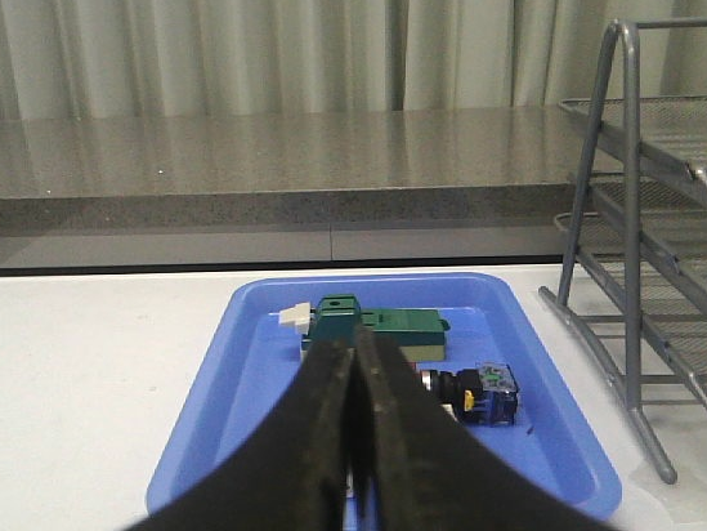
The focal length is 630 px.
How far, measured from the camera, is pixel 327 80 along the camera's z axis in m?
1.204

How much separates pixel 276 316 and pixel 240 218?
0.154m

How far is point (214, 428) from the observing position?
44.1 cm

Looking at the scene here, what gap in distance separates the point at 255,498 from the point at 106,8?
132.8 cm

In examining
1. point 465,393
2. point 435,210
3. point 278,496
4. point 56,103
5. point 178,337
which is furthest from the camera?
point 56,103

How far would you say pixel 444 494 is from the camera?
0.223ft

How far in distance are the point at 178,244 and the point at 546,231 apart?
422 millimetres

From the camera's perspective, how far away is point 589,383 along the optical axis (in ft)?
1.642

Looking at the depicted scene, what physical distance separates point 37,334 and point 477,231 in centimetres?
46.7

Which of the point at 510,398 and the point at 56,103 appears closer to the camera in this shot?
the point at 510,398

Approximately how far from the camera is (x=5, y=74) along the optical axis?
48.99 inches

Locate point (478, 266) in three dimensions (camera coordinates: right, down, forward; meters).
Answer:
(0.144, 0.001, 0.731)

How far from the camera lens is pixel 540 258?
28.73 inches

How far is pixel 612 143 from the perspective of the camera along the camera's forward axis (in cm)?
47.5

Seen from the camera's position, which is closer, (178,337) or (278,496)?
(278,496)

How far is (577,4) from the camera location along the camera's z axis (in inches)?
45.18

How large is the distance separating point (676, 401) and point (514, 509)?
18.46 inches

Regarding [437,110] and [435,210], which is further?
[437,110]

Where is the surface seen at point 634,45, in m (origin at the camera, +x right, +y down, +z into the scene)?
(0.185, -0.145, 0.413)

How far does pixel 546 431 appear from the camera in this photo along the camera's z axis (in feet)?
1.402

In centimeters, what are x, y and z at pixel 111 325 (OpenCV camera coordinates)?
(-23.5, 5.8, 61.9)

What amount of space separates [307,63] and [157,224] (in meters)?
0.591

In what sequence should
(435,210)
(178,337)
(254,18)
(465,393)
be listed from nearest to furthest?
(465,393), (178,337), (435,210), (254,18)
